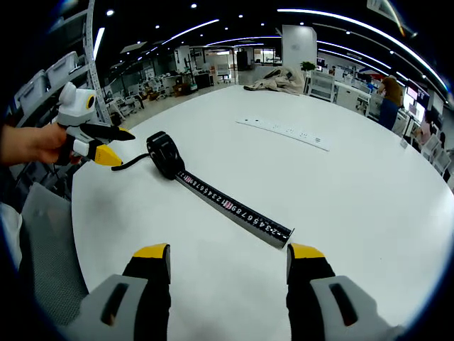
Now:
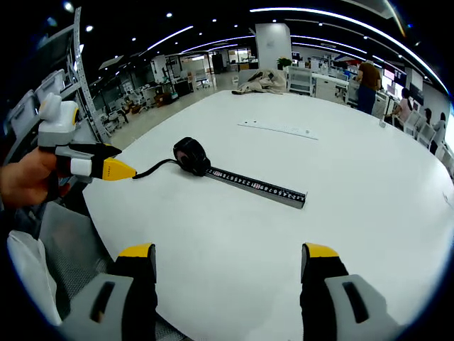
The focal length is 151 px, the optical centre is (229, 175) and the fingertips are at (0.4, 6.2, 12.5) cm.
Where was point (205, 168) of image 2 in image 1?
[176, 170]
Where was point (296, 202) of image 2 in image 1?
[275, 239]
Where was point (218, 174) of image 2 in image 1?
[188, 180]
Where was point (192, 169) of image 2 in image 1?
[162, 169]
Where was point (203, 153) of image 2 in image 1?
[174, 152]
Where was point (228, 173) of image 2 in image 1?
[198, 181]
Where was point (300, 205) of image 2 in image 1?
[280, 244]
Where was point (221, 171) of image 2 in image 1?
[193, 177]
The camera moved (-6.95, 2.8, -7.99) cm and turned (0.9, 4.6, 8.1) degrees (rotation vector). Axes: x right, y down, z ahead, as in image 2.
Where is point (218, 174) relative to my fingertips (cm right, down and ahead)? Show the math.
Same point in image 1: (188, 180)
Lens distortion: small
Without the rotation = (188, 180) rotated by (-0.9, -4.6, -8.1) degrees = (176, 189)
Shift in x = 176 − 218 = -42 px
Pixels from centre = 176 − 229 = -53 px
Depth = (focal length × move right − pixels from centre × move ahead) / shift = (151 × (-6.95) − (-53) × (-7.99)) / (-42) = (-1049.45 − 423.47) / (-42) = -1472.92 / (-42) = 35.1 cm
Right of the camera ≈ -2.7 cm
Down from the camera ≈ -0.2 cm
Offset = (right, down, depth) − fingertips = (-2.7, -0.2, 35.1) − (0.4, 6.2, 12.5) = (-3.1, -6.4, 22.6) cm
Would the fingertips close on that exact spot? no
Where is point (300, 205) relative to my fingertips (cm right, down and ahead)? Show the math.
Same point in image 1: (280, 244)
Lens distortion: too large to triangulate
Depth ≈ 25.8 cm
Right of the camera ≈ 13.3 cm
Down from the camera ≈ 5.6 cm
Offset = (right, down, depth) − fingertips = (13.3, 5.6, 25.8) − (0.4, 6.2, 12.5) = (12.9, -0.6, 13.3) cm
Would the fingertips close on that exact spot? no
